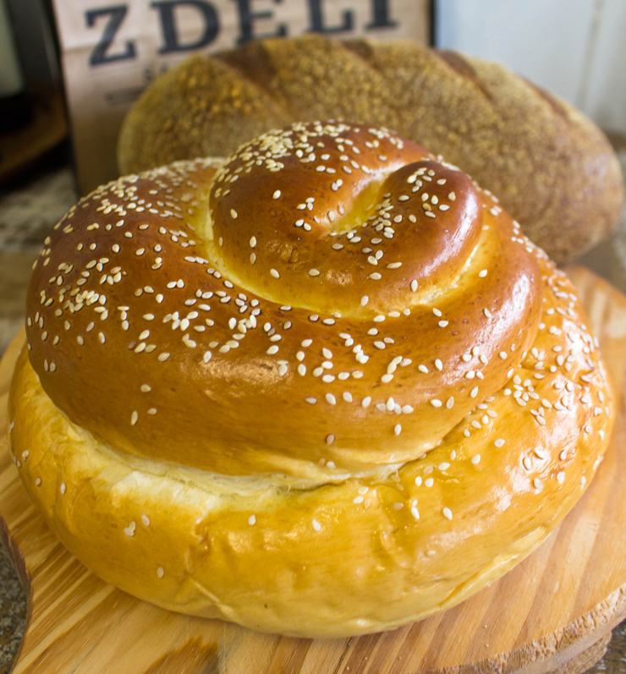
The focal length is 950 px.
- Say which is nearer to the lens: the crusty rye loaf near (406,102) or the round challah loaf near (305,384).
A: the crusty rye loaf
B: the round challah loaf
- B
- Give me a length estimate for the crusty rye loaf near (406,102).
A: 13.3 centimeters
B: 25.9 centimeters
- B
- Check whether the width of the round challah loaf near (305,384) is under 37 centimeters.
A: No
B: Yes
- B
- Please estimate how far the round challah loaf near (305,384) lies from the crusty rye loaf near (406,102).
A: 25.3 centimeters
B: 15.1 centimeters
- A
